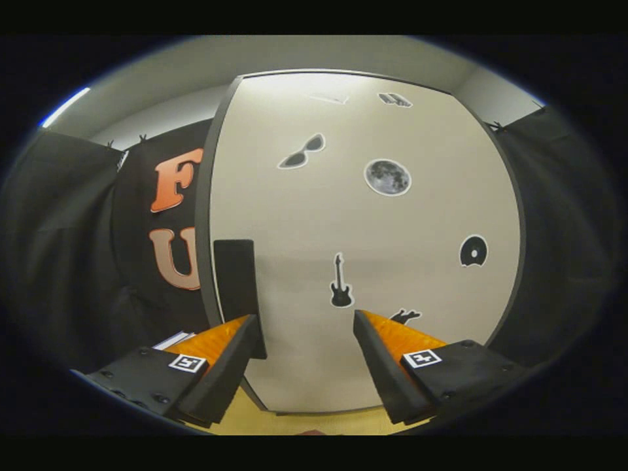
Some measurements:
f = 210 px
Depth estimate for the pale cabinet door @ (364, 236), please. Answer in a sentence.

The pale cabinet door @ (364, 236) appears at a camera distance of 18.6 centimetres.

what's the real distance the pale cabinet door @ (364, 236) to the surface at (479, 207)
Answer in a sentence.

Measured point to point, the pale cabinet door @ (364, 236) and the surface at (479, 207) are 15.0 centimetres apart.

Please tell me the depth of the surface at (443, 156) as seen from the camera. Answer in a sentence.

The surface at (443, 156) sits 18.9 centimetres from the camera.

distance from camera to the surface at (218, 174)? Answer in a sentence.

The surface at (218, 174) sits 18.6 centimetres from the camera.

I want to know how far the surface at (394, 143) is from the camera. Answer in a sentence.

The distance between the camera and the surface at (394, 143) comes out to 19.0 centimetres.

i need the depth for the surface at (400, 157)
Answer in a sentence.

The surface at (400, 157) lies at roughly 18.9 centimetres from the camera.

